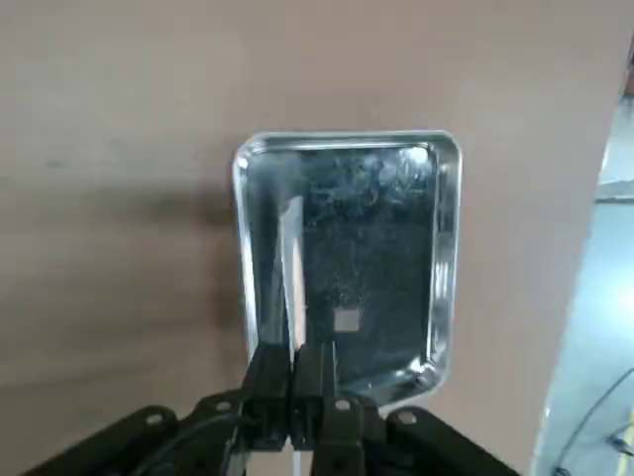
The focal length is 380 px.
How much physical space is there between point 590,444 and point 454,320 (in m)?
2.411

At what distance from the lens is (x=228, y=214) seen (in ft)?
0.983

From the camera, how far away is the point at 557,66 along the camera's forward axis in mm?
397

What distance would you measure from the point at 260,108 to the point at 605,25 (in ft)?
1.295

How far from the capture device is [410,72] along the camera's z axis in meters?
0.334

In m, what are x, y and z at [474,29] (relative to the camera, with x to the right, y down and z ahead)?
(0.141, -0.195, 0.349)

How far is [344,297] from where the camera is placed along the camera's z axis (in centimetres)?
35.5

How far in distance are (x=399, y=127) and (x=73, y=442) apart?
0.368m

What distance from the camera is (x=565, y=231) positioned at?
458 millimetres

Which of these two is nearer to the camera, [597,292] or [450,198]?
[450,198]

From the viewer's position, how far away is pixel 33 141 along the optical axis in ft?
0.794

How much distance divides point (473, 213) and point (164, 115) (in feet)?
0.993

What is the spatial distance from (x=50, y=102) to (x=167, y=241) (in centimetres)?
11.5

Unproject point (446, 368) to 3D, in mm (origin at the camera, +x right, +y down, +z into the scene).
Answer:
(133, 134, 404)

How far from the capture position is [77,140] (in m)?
0.251

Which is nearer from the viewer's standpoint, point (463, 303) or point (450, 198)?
point (450, 198)

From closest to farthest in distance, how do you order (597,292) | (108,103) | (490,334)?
1. (108,103)
2. (490,334)
3. (597,292)

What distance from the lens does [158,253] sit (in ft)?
0.936

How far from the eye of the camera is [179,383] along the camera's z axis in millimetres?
314

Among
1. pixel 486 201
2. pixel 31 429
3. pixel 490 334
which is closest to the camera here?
pixel 31 429

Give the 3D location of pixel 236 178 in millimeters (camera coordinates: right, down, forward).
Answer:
(-64, -49, 295)

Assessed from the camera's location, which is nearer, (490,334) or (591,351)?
(490,334)

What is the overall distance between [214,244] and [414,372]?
0.828 feet
